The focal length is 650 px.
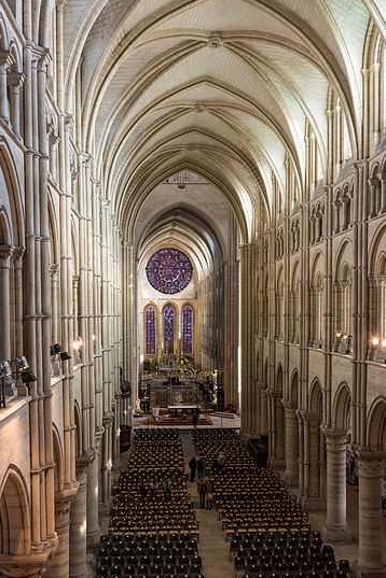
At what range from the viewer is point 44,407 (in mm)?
13971

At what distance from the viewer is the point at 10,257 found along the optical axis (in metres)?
12.5

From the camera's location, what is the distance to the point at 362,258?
2387 cm

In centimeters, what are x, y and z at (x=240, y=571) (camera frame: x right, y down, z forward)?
(184, 1081, 2479)

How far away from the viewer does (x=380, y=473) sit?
79.0 feet

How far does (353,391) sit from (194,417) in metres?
32.9

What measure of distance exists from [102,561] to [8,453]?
45.9 ft

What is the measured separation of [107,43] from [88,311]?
9429 mm

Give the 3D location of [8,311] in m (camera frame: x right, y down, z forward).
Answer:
(-3.54, 0.43, 12.41)

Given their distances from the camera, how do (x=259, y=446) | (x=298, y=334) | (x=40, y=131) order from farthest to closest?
(x=259, y=446) → (x=298, y=334) → (x=40, y=131)

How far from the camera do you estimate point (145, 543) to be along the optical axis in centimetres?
2554

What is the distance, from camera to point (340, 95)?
25.2 meters

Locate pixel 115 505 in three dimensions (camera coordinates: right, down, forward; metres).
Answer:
(-3.80, 10.70, 32.00)

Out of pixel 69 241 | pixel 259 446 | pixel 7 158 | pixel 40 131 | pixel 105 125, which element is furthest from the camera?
pixel 259 446

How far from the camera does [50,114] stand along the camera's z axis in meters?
16.4

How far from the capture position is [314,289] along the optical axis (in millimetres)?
32492

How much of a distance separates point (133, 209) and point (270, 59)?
83.3 feet

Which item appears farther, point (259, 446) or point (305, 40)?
point (259, 446)

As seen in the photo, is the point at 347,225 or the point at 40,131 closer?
the point at 40,131

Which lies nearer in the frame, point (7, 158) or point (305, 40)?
point (7, 158)

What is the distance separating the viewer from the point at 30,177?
13287mm

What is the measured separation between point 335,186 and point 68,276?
14.3m

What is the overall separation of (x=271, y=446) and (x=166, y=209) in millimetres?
31420
